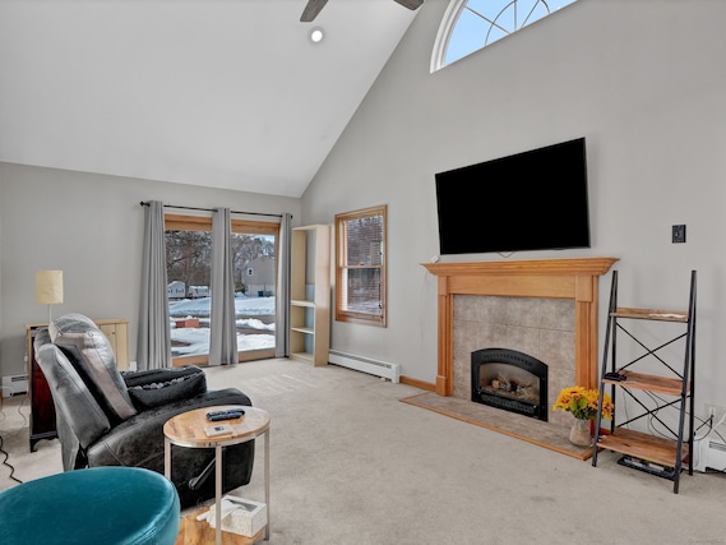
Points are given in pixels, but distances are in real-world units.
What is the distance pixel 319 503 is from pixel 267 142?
4580mm

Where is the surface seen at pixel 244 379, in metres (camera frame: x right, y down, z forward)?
(-1.42, 1.28, 5.34)

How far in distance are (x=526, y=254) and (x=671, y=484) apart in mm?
1992

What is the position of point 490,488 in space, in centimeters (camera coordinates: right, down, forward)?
(77, 130, 274)

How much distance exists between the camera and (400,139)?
210 inches

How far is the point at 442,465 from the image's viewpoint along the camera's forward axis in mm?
3050

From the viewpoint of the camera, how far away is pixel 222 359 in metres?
6.11

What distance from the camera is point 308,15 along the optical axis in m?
3.45

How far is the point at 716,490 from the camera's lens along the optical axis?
2760 mm

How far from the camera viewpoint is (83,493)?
993 millimetres

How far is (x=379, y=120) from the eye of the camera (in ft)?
18.5

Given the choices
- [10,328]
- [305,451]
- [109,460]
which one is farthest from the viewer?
[10,328]

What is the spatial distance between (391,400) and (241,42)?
3.95 m

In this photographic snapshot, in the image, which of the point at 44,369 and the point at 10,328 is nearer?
the point at 44,369

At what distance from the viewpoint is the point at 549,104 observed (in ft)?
12.9

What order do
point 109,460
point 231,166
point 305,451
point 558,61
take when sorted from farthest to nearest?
1. point 231,166
2. point 558,61
3. point 305,451
4. point 109,460

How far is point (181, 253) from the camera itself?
598 centimetres

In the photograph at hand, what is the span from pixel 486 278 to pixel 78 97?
4473 mm

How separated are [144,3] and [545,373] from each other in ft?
15.7

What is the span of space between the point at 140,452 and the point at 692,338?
325 cm

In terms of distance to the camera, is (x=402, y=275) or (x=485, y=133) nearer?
(x=485, y=133)

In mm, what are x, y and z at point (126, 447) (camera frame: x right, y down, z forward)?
(-1181, 874, 2211)

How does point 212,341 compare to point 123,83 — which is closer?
point 123,83
